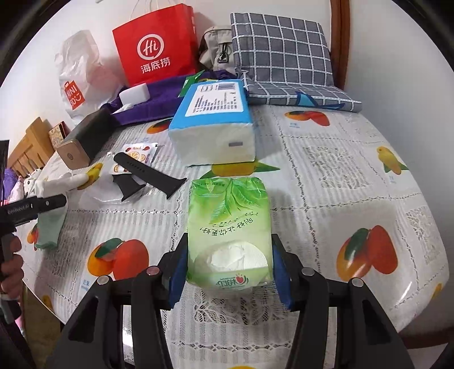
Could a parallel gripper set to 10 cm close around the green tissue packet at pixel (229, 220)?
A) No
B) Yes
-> B
